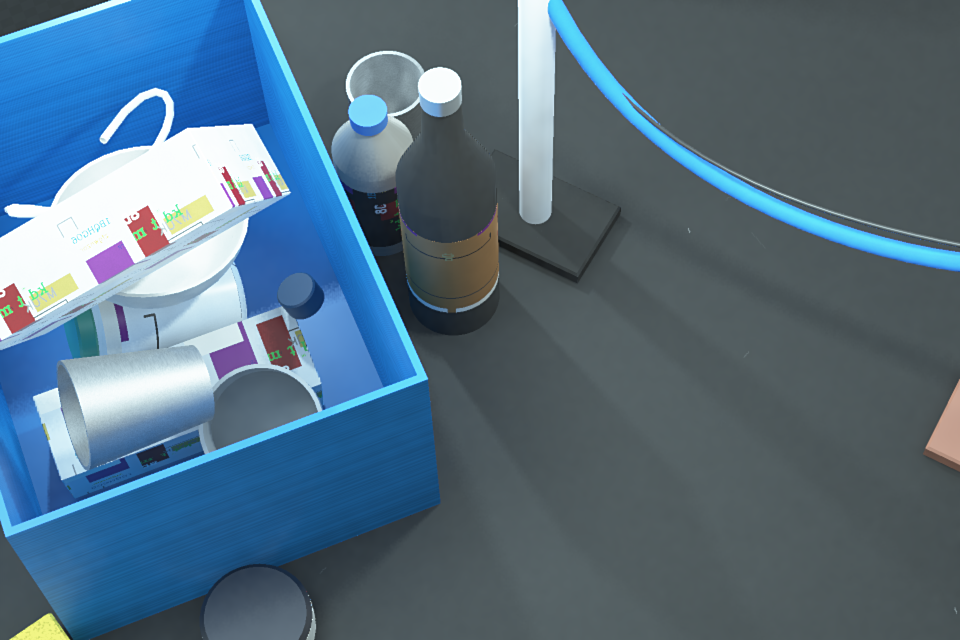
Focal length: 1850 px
the cylinder located at (300, 295) est. width ... 0.03 m.
the cup located at (132, 400) grip opening ... 0.07 m.
the box located at (131, 226) camera distance ... 1.19 m.
